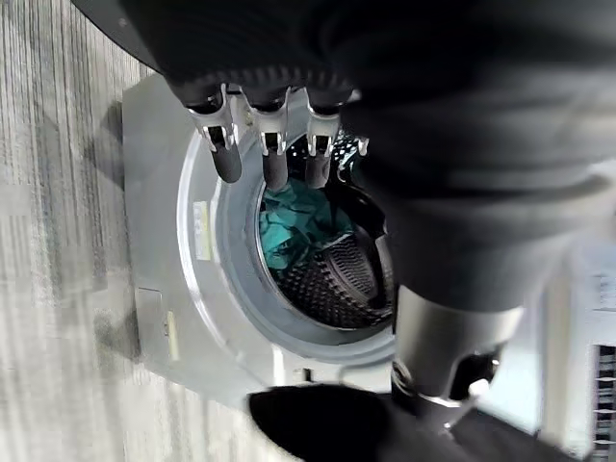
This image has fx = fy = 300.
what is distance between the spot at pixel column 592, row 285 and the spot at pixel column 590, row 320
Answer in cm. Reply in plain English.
Approximately 2.9 cm.
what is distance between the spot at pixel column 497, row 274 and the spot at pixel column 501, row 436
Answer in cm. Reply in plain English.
Approximately 10.4 cm.
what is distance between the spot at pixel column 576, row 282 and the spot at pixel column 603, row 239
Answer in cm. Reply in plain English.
Approximately 3.9 cm.
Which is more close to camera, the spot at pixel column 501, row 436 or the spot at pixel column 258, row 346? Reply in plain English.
Pretty sure it's the spot at pixel column 501, row 436.
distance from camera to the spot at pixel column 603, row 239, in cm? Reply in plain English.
About 23.1 cm from the camera.
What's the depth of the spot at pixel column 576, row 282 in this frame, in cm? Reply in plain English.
Estimated at 24.5 cm.
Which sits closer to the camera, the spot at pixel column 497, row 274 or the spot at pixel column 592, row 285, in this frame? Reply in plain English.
It's the spot at pixel column 497, row 274.
